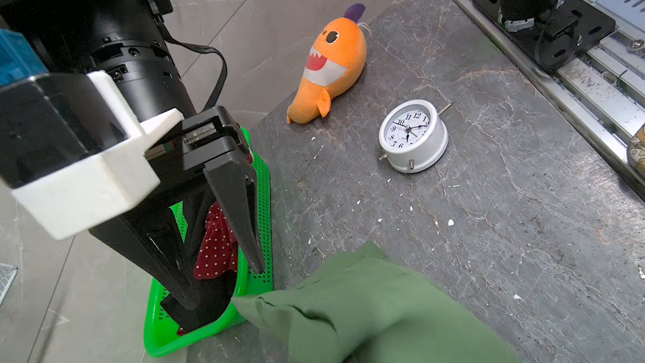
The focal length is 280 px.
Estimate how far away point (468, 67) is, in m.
0.403
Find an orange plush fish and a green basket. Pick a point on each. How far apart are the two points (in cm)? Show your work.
Orange plush fish: pixel (336, 60), depth ≈ 47.5 cm
Green basket: pixel (157, 347), depth ≈ 45.5 cm
Difference in the image plane ≈ 54.1 cm
Depth difference = 47.5 - 45.5 = 2.0 cm
Distance = √(difference in the image plane² + depth difference²) = √(54.1² + 2.0²) = 54.1 cm
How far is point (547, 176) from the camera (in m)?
0.294
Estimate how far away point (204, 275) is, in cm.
40.1
